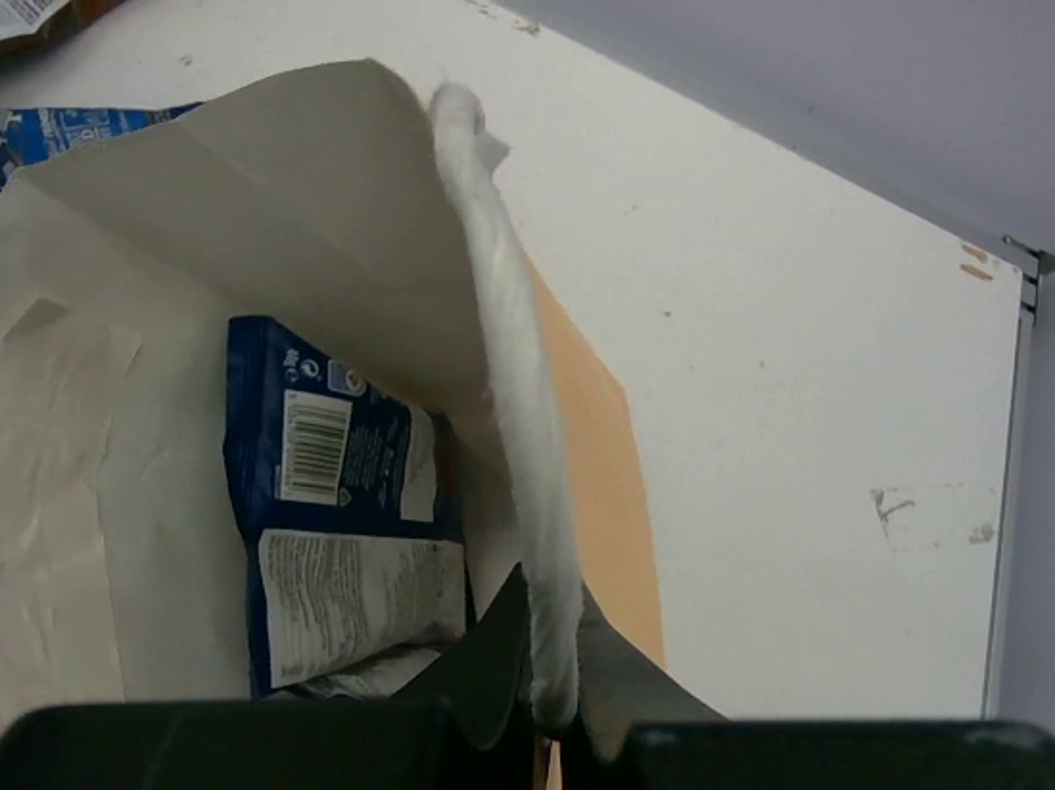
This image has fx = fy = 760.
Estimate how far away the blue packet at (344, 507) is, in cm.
29.3
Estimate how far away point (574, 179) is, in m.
0.524
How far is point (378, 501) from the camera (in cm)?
30.8
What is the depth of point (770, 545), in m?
0.489
